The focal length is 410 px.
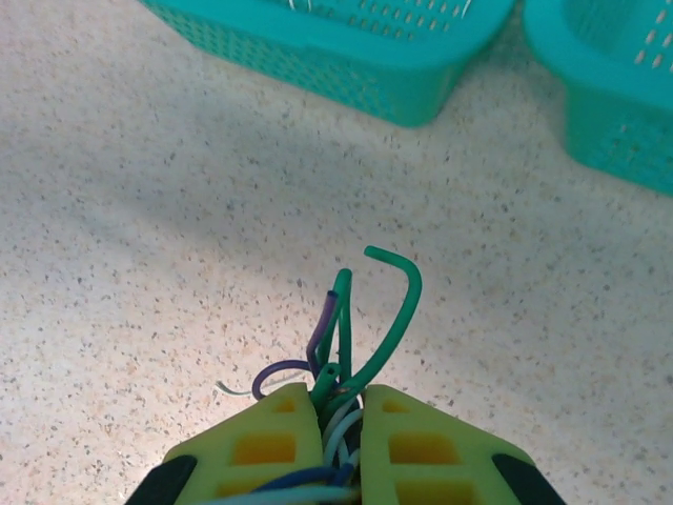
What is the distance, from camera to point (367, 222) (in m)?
0.244

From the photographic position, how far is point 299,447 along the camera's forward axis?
0.216 ft

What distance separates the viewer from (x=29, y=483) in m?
0.242

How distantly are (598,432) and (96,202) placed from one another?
33.4cm

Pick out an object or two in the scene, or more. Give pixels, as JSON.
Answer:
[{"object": "cables", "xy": [345, 335]}]

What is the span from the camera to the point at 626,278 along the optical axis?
20.6cm

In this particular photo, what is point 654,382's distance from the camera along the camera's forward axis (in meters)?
0.191

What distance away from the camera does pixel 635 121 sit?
0.154m

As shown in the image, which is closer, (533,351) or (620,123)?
(620,123)

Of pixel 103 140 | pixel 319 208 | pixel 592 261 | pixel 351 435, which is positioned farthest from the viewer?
pixel 103 140

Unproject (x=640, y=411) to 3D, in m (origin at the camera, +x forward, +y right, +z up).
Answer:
(0.189, 0.140, -0.072)

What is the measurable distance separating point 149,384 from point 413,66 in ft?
0.731

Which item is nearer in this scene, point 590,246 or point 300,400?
point 300,400

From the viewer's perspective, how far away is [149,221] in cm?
27.7

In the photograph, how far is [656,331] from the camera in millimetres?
197

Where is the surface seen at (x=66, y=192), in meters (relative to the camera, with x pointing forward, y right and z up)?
(0.300, -0.200, 0.048)

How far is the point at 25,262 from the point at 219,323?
0.162 metres

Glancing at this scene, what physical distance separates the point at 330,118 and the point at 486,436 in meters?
0.237
